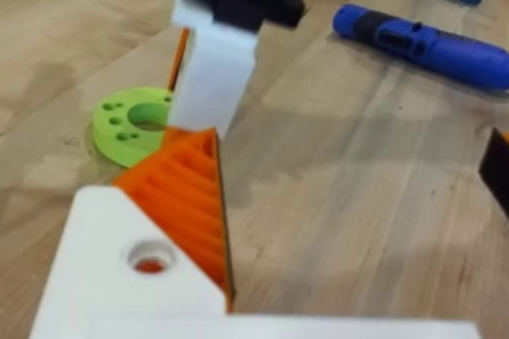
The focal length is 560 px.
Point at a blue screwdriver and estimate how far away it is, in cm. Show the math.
Location: (431, 45)
Opposite edges: (426, 68), (437, 30)
Apparent span = √((437 − 426)² + (68 − 30)²) = 40 px
True span ≈ 4.3 cm
Depth = focal length × true span / apparent span = 560 × 4.3 / 40 = 60.2 cm
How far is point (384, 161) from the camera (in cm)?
47.9
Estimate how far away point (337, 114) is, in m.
0.525
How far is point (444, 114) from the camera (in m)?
0.558
